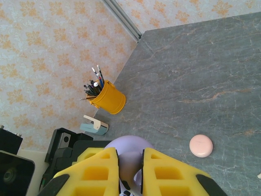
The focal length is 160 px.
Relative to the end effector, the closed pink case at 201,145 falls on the right.
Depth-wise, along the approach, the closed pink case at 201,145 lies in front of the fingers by 7.7 inches.
